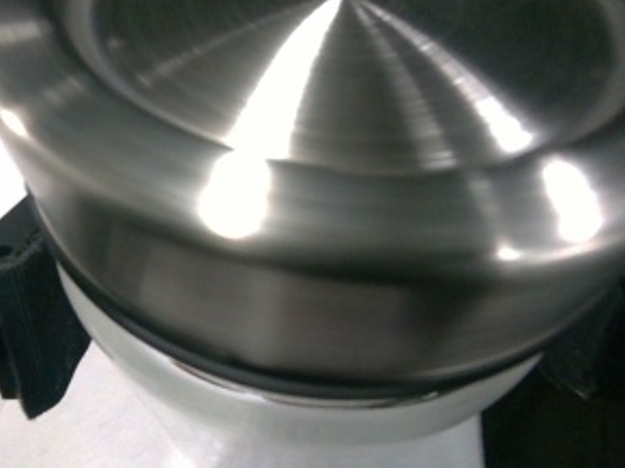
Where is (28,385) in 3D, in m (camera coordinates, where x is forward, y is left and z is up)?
(0.075, 0.049, -0.026)

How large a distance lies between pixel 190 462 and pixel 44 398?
0.401ft

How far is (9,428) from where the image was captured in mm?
173

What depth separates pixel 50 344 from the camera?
0.077 meters

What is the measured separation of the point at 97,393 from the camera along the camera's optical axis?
7.42 inches

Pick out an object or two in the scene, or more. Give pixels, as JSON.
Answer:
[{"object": "white jar", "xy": [316, 432]}, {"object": "lid", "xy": [327, 142]}]

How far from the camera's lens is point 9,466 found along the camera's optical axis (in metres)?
0.166

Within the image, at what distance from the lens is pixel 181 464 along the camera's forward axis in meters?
0.181

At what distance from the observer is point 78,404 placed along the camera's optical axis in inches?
7.25

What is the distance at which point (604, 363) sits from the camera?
8.0 cm

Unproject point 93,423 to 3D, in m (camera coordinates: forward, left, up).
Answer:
(0.182, 0.090, -0.078)

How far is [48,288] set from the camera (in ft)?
0.249
